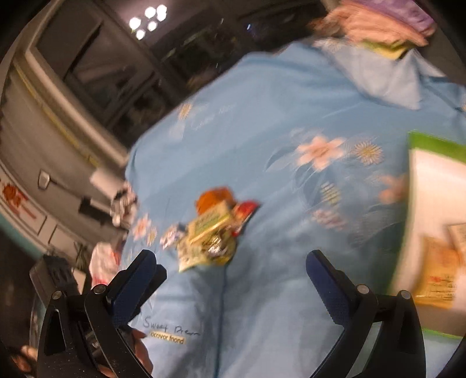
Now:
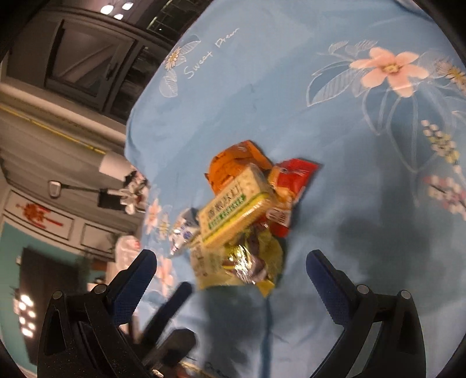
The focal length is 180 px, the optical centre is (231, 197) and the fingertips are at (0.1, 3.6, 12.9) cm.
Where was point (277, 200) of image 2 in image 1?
[235, 220]
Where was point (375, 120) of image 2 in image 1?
[297, 182]
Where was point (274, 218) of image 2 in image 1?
[232, 228]
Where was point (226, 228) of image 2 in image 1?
[205, 232]
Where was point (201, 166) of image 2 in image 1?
[189, 196]
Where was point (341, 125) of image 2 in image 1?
[279, 184]
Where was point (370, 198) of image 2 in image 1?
[282, 220]
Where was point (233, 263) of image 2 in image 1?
[208, 247]
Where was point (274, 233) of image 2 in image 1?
[231, 235]
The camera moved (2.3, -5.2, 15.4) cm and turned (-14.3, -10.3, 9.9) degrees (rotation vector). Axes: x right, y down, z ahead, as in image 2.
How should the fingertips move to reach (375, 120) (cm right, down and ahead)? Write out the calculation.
Match in image 1: (297, 182)
Lens distortion: too large to triangulate
Estimated depth ≈ 11.9 cm
Right of the camera ≈ 14.0 cm
Down from the camera ≈ -7.6 cm
From the fingertips = (right, down, depth) - fingertips = (14.0, -7.6, 11.9) - (0.1, 3.6, 12.9) = (13.9, -11.2, -1.0) cm
Is that point where the fingertips would close? no
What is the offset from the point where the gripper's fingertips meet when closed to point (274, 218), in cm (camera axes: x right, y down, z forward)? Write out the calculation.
Match in image 1: (232, 228)
Lens distortion: small
With the camera's turn undone = (232, 228) rotated by (14.3, 10.3, -9.9) degrees = (266, 180)
Disparity in y = 180 - 218 = -38 px
Pixels from centre = 180 - 197 = -17 px
Depth = (focal length · move down - pixels from centre · move ahead) / disparity = (180 · (-5.2) - (-17) · 15.4) / (-38) = (-936 - (-261.8)) / (-38) = -674.2 / (-38) = 17.7 cm
Right of the camera ≈ 4.4 cm
Down from the camera ≈ 2.1 cm
From the fingertips = (right, down, depth) - fingertips = (4.4, 2.1, 17.7) - (0.1, 3.6, 12.9) = (4.3, -1.5, 4.8) cm
Is that point where the fingertips would close? no
